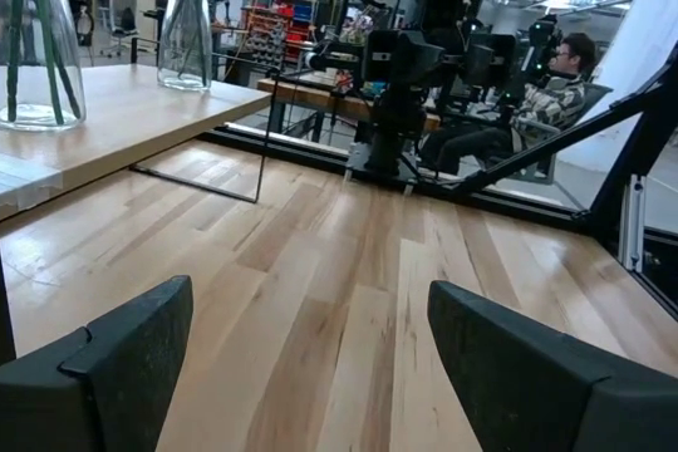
finger alignment to the green stem at <53, 83>: 6 inches to the left; 2 inches up
the green stem at <53, 83> axial distance ahead of gripper: 6 inches
